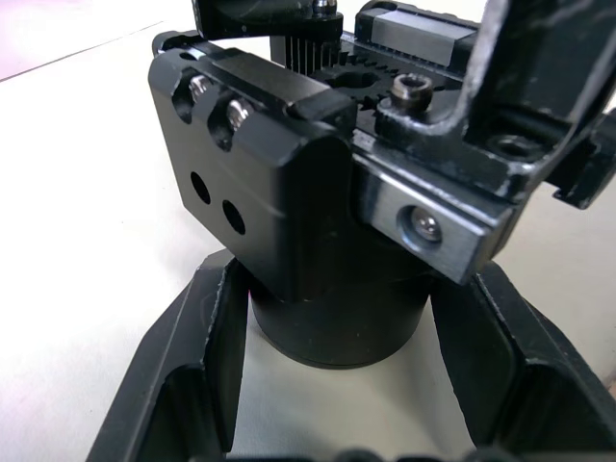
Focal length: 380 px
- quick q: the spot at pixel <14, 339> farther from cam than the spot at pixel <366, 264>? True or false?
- true
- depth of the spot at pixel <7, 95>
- 18.5 centimeters
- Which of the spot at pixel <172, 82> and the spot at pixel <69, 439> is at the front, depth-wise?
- the spot at pixel <172, 82>
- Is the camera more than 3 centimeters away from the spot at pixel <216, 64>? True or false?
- true
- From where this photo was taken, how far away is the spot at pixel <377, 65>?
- 6.7 centimeters
